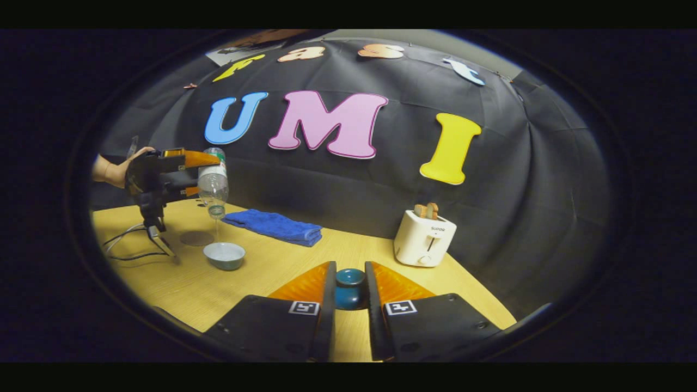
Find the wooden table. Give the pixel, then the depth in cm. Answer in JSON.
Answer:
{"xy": [261, 277], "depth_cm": 26.7}

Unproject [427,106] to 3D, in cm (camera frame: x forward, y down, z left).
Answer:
(48.7, -37.8, -27.7)

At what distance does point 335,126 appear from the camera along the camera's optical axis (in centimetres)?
53.2

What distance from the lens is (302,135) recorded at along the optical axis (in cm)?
55.5

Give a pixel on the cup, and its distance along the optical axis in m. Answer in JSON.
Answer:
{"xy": [224, 254], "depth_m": 0.273}

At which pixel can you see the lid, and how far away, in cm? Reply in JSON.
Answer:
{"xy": [350, 276], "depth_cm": 12.0}

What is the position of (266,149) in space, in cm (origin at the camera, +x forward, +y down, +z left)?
(58.5, -21.8, 31.8)

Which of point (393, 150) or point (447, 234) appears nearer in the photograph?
point (447, 234)

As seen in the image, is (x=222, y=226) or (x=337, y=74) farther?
(x=337, y=74)

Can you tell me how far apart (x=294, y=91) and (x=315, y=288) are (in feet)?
2.48

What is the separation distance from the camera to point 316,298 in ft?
0.27

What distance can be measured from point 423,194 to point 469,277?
0.33 metres

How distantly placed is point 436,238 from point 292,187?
50.3cm

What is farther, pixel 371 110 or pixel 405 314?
pixel 371 110

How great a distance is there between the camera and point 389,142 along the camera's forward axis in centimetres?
52.2

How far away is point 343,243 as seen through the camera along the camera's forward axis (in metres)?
0.53

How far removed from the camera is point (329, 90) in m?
0.54

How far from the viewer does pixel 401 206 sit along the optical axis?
566 mm

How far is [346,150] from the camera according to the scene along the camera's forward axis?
21.34 inches

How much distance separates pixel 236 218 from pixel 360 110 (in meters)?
0.59
